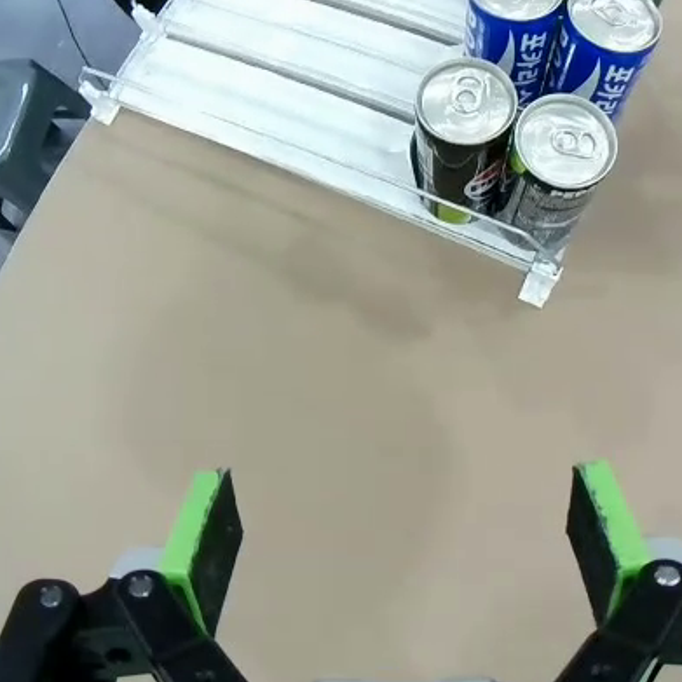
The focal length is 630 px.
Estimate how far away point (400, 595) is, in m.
0.365
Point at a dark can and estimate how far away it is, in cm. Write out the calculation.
Location: (466, 103)
Opposite edges: (416, 129), (504, 151)
Apparent span = sqrt((504 - 416)^2 + (151 - 129)^2) = 91 px
True span: about 4.7 cm
Distance from the camera = focal length * true span / apparent span = 630 * 4.7 / 91 = 32.5 cm
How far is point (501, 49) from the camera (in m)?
0.329
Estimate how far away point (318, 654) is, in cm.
35.6
